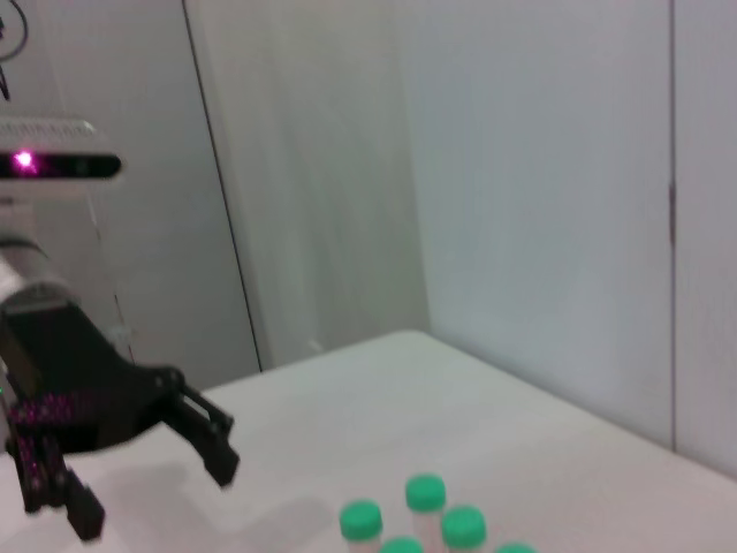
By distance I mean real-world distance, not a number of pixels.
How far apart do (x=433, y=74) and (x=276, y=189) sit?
1.107 meters

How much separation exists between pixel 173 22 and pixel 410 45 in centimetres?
155.9

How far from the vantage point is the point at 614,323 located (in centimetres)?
65.2

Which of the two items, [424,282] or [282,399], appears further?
[424,282]

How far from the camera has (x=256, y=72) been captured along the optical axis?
1.782 metres

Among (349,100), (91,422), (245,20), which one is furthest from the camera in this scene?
(245,20)

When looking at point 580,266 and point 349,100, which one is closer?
point 580,266

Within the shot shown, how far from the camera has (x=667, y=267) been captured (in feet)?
1.912

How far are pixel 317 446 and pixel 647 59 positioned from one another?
0.456 meters

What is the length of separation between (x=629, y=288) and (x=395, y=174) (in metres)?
0.692

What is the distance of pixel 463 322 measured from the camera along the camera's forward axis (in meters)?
0.892

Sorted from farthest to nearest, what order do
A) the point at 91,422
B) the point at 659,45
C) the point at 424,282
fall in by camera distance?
the point at 424,282 > the point at 659,45 > the point at 91,422

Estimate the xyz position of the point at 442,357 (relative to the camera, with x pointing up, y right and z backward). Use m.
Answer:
(-0.100, 0.084, -0.874)

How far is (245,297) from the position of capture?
8.060ft

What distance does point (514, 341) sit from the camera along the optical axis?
0.802 m

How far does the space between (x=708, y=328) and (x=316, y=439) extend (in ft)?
1.239

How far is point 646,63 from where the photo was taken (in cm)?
55.3

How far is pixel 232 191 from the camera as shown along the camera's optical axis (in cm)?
227.4

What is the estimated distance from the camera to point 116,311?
2.301 metres

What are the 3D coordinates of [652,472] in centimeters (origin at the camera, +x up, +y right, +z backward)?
(-16.3, 23.1, -58.9)

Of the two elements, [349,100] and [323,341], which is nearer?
[349,100]

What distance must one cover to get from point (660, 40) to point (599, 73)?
6.6 centimetres

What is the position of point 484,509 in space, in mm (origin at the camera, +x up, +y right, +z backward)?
(-186, 87, -565)
